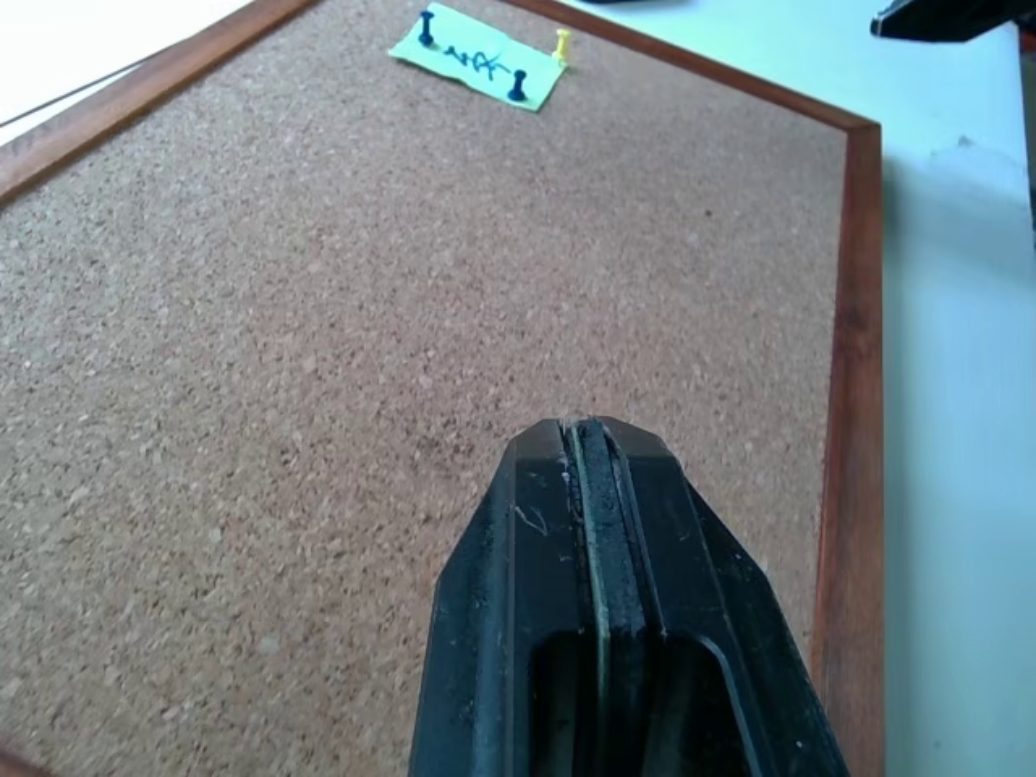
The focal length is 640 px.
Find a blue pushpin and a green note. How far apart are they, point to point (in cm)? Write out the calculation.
Blue pushpin: at (426, 39), depth ≈ 29.1 cm
Green note: at (470, 52), depth ≈ 29.5 cm
Gap across the image ≈ 2.0 cm
Depth gap = 29.5 − 29.1 = 0.4 cm
Straight-line distance = √(gap across the image² + depth gap²) = √(2.0² + 0.4²) = 2.0 cm
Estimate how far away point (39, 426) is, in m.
0.151
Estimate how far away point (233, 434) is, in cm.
16.1
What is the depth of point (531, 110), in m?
0.278
